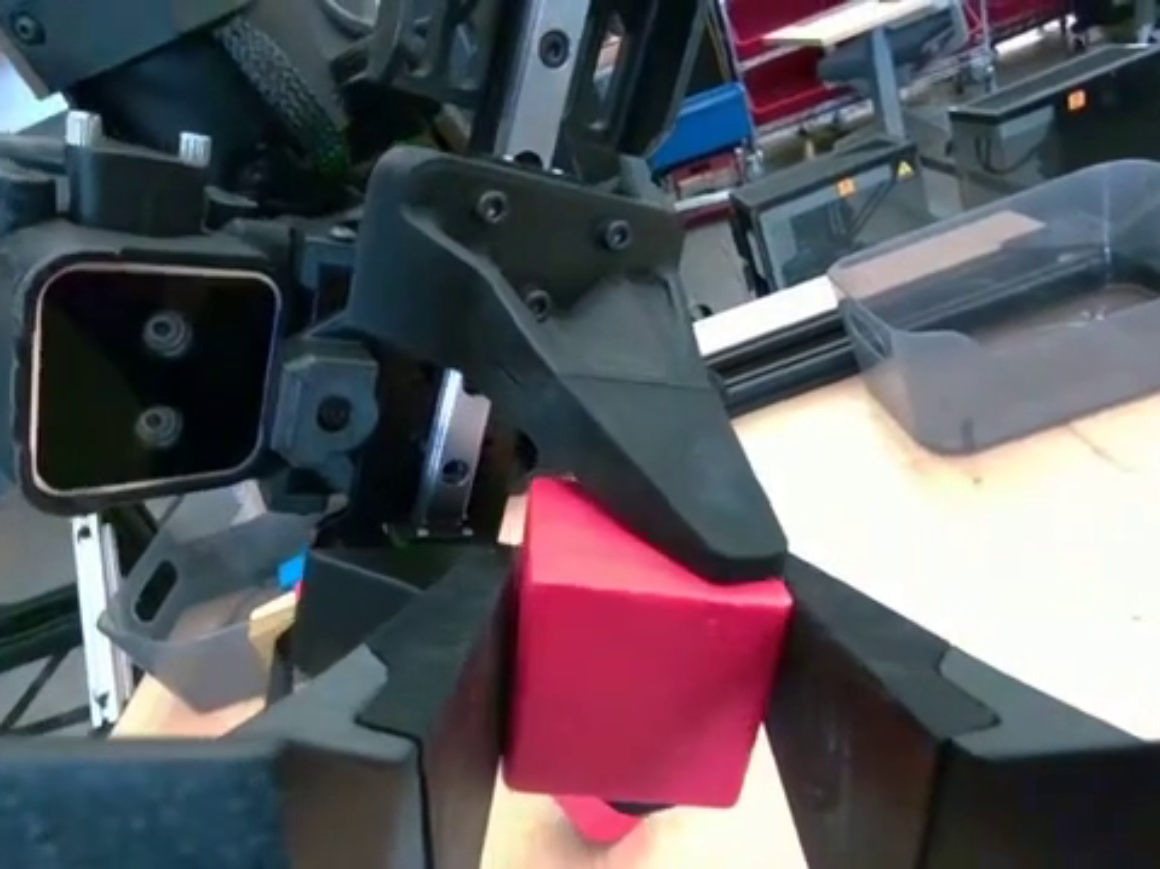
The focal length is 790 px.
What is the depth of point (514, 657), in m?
0.091
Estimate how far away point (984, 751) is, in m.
0.055
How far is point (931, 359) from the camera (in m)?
0.401
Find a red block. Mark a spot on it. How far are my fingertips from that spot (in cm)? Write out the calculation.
Where the fingertips would meet: pixel (630, 574), depth: about 10.9 cm
Red block: pixel (645, 645), depth: about 8.7 cm
Forward = object depth - fingertip depth = 8.7 - 10.9 = -2.2 cm
Right of the fingertips: about -0.1 cm
Down from the fingertips: about 0.4 cm
Straight-line distance = sqrt(forward^2 + right^2 + down^2) = sqrt((-2.2)^2 + (-0.1)^2 + 0.4^2) = 2.2 cm
